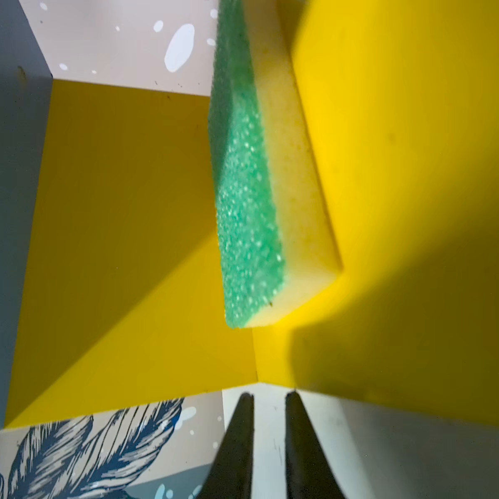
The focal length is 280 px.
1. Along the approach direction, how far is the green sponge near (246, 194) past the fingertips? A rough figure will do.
1 in
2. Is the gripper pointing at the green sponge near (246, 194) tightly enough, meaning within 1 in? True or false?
false
